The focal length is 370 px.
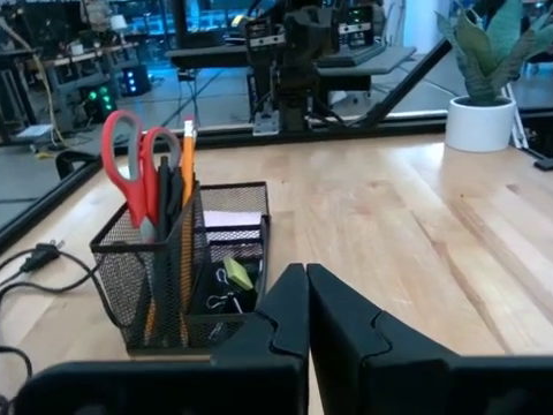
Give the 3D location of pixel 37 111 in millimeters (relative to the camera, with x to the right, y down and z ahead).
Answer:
(-2406, -968, 3676)

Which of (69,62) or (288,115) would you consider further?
(69,62)

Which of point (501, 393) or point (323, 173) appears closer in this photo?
point (501, 393)

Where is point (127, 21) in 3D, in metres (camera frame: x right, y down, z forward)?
(-1.620, -2.017, 4.000)

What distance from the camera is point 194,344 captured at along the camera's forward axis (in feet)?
0.915

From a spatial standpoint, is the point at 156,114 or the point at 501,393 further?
the point at 156,114

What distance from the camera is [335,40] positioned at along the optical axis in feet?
1.638

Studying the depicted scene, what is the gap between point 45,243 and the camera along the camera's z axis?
410 millimetres

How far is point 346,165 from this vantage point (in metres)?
0.602

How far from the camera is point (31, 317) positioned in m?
0.322

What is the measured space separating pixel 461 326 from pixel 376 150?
0.412 m

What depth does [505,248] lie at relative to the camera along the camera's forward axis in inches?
14.76

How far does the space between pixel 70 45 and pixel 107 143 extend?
13.624 feet

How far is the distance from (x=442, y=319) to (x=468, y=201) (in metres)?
0.225

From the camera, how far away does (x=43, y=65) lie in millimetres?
3428

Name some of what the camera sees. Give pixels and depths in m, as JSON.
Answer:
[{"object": "yellow-green block", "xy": [236, 274], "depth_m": 0.315}]

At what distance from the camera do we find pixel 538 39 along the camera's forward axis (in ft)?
1.755

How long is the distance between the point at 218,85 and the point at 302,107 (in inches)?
163.19
